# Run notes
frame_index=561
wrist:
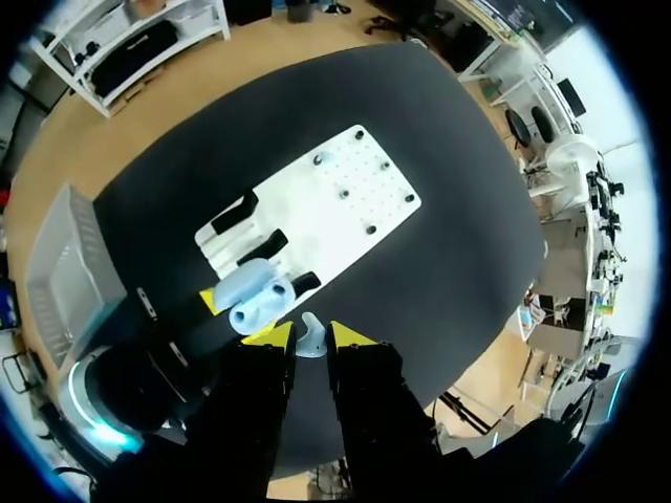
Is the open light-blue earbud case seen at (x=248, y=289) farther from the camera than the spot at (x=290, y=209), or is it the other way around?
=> the spot at (x=290, y=209)
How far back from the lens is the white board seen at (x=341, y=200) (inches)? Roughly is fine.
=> roughly 12 in
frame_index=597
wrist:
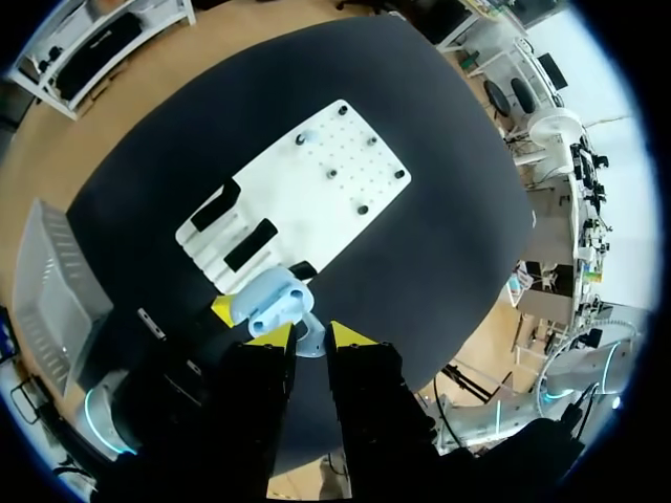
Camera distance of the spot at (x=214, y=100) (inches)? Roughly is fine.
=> roughly 10 in
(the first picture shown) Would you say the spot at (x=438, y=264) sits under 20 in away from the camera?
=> yes
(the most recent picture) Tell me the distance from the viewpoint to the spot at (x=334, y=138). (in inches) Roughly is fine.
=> roughly 11 in
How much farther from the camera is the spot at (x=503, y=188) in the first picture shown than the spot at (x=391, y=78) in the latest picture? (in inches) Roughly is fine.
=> 2 in
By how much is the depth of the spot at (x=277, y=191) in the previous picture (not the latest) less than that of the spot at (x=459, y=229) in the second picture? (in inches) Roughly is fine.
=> 2 in
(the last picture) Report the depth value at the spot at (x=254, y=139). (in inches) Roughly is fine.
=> roughly 10 in
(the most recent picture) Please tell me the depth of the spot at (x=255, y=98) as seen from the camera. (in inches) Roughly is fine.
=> roughly 10 in
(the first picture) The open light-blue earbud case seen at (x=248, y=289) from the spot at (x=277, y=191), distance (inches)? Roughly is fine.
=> roughly 7 in
